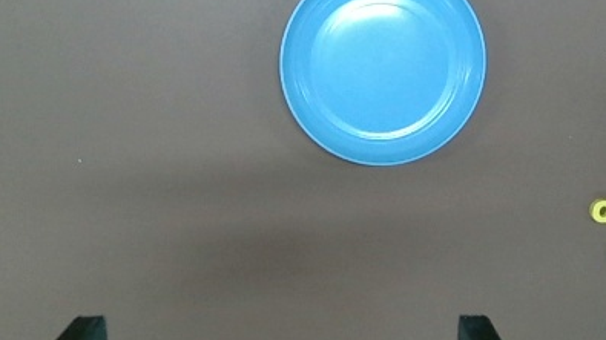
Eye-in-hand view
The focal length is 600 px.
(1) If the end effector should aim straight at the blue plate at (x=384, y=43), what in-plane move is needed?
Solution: 7.0 centimetres to the right, 8.5 centimetres up
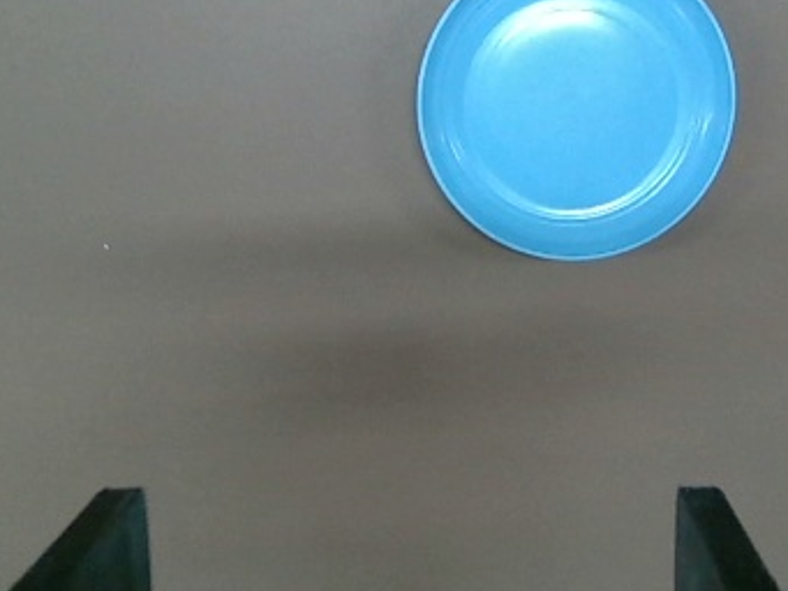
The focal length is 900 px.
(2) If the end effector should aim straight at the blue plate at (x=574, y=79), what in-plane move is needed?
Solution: 7.4 centimetres to the right, 8.3 centimetres up
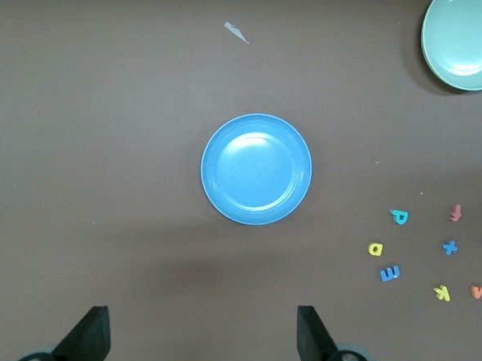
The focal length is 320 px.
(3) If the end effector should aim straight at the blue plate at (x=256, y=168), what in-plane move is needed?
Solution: 6.7 centimetres to the right, 6.9 centimetres up
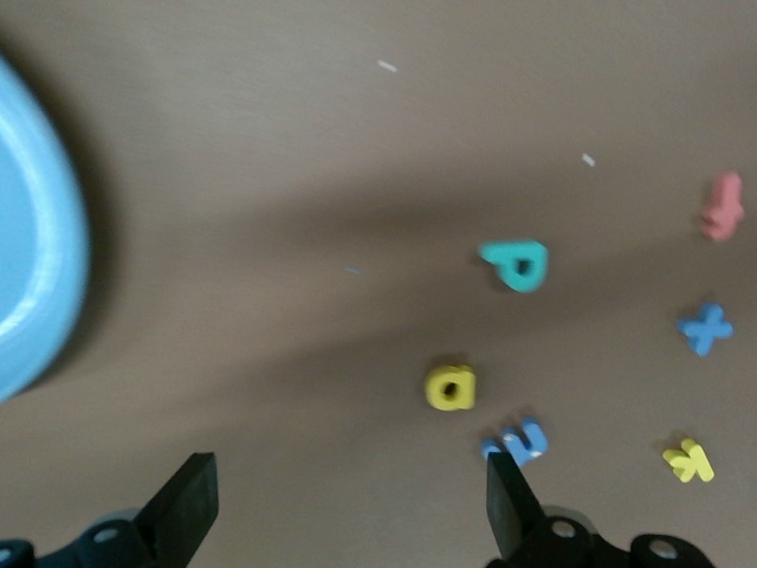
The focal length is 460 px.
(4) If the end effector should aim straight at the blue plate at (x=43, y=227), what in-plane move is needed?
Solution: 13.6 centimetres to the left, 8.6 centimetres up
